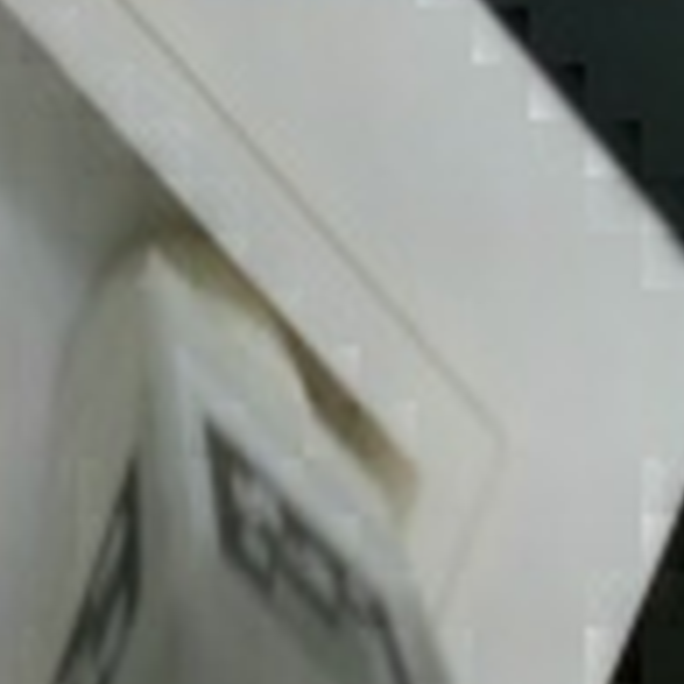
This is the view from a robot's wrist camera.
- the spot at (x=285, y=490)/the leg located at (x=236, y=617) closer to camera: the leg located at (x=236, y=617)
- range to the spot at (x=81, y=109): 0.14 m
- the spot at (x=74, y=200) camera range: 0.15 m
- the spot at (x=518, y=123) distance from lens: 0.13 m
- true distance the leg located at (x=236, y=617) to the spot at (x=285, y=490): 0.03 m
- the spot at (x=539, y=313) to the spot at (x=588, y=426) straight line: 0.01 m
- sensor-to-spot at (x=588, y=426) distance: 0.13 m
